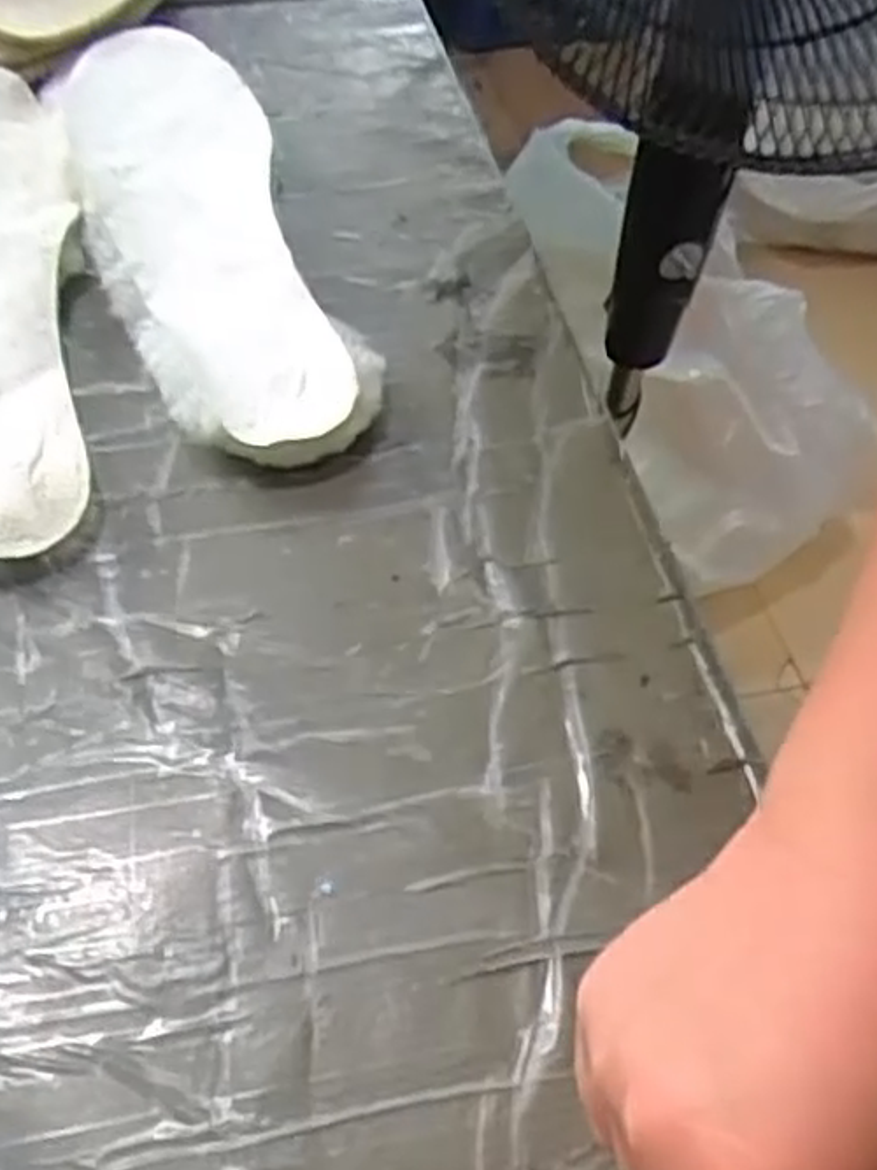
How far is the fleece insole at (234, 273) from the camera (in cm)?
54.4
